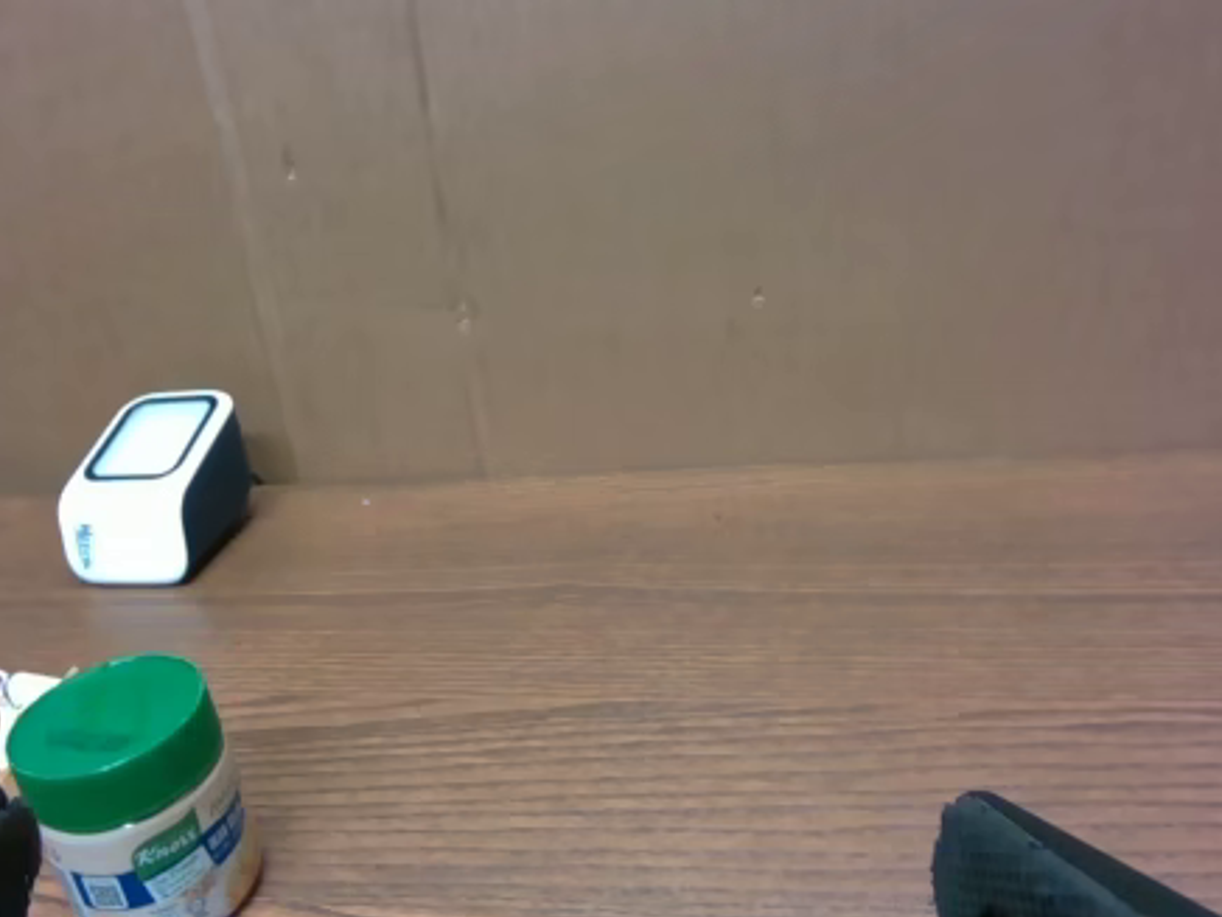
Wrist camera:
<question>gripper aperture needed for the white barcode scanner (centimetres)?</question>
<answer>about 11 centimeters</answer>
